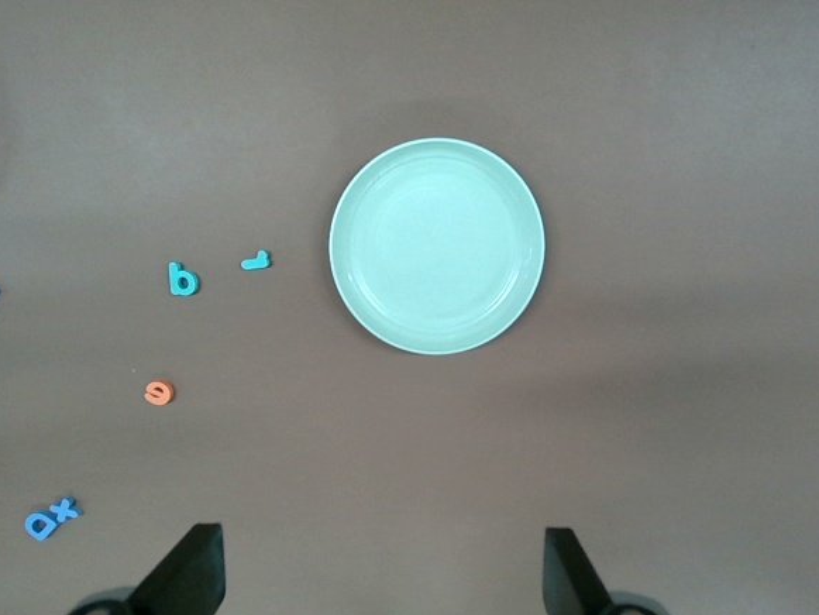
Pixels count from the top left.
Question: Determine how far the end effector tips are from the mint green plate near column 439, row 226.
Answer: About 39.2 centimetres from the mint green plate near column 439, row 226.

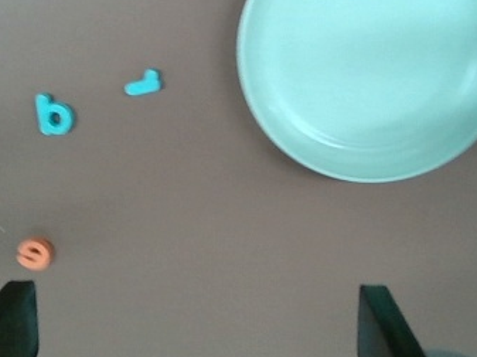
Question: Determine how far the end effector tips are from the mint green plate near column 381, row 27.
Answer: About 28.9 centimetres from the mint green plate near column 381, row 27.

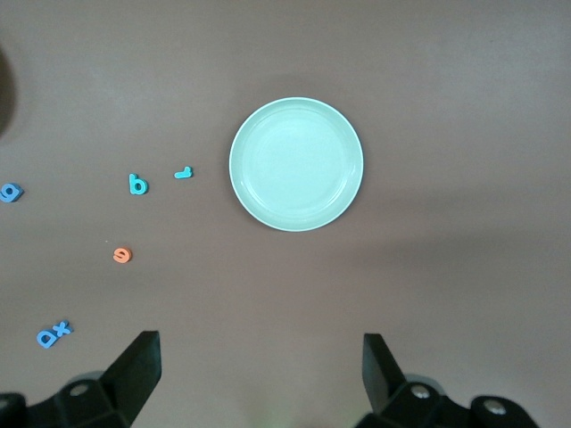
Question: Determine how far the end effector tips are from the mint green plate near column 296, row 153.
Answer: About 39.5 centimetres from the mint green plate near column 296, row 153.

